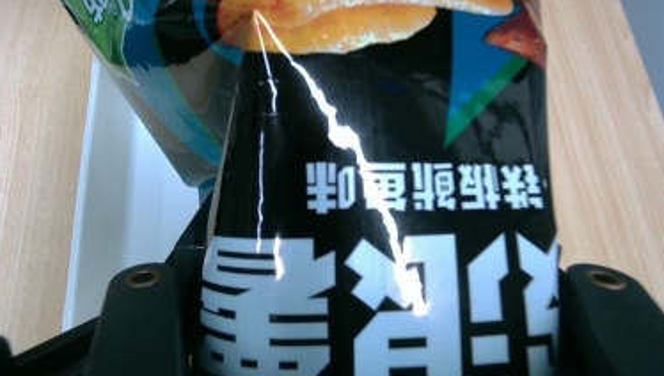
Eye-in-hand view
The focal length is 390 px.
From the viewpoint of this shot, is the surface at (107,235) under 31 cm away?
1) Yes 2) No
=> 1
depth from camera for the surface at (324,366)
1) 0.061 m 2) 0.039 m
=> 1
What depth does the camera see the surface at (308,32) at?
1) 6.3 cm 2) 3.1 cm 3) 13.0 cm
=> 1
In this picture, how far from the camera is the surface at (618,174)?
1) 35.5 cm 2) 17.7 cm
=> 1
